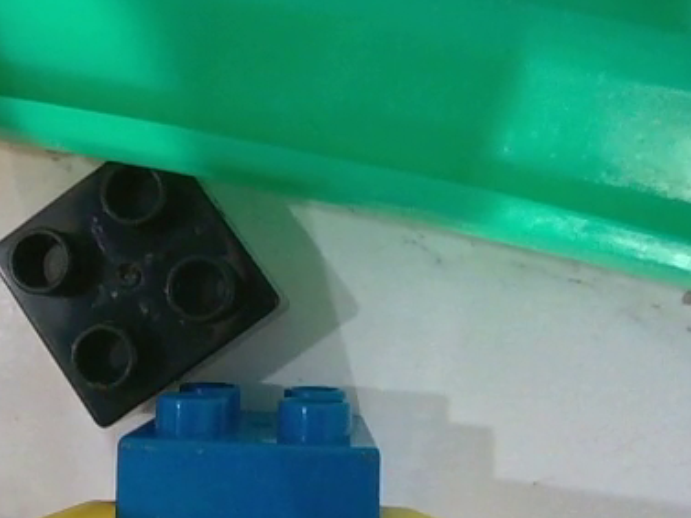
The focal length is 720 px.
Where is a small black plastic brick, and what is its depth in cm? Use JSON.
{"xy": [132, 277], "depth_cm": 10.1}
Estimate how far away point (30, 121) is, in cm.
9.0
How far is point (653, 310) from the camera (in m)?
0.111
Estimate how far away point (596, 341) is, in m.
0.111
